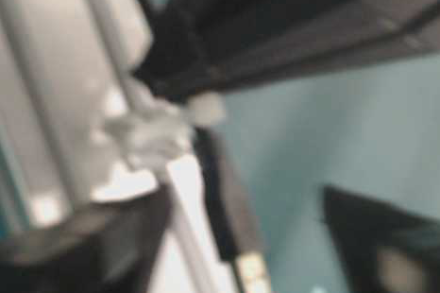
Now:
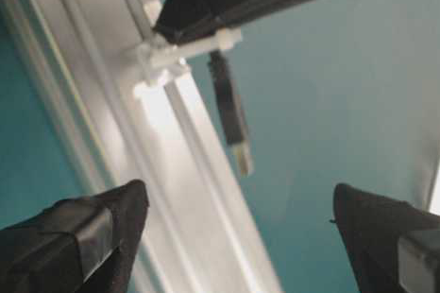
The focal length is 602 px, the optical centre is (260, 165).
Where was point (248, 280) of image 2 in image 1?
out of view
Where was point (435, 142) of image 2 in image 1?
out of view
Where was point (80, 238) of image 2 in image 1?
on the gripper
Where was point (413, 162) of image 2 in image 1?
out of view
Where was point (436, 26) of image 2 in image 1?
out of view
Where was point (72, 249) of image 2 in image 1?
on the gripper
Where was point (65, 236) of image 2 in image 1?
on the gripper
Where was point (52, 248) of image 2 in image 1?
on the gripper
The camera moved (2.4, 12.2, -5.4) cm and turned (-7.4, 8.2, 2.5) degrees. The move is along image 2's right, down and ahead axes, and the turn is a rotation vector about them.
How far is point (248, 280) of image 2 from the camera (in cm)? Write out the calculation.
Same point in image 1: out of view, so can't triangulate
Depth ≈ 28.8 cm
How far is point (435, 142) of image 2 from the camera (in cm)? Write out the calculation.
Same point in image 1: out of view, so can't triangulate
Depth ≈ 47.5 cm
